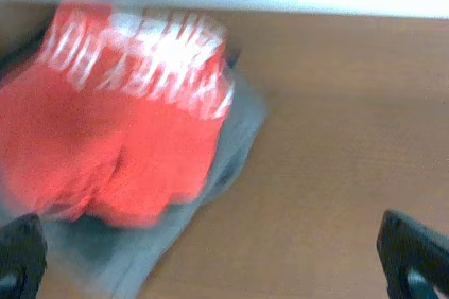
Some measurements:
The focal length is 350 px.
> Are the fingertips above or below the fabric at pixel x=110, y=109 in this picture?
below
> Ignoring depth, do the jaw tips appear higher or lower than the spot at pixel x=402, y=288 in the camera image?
higher
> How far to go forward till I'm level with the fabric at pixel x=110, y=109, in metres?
0.193 metres
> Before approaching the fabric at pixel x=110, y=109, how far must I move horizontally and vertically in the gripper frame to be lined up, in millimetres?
left 88 millimetres; down 58 millimetres
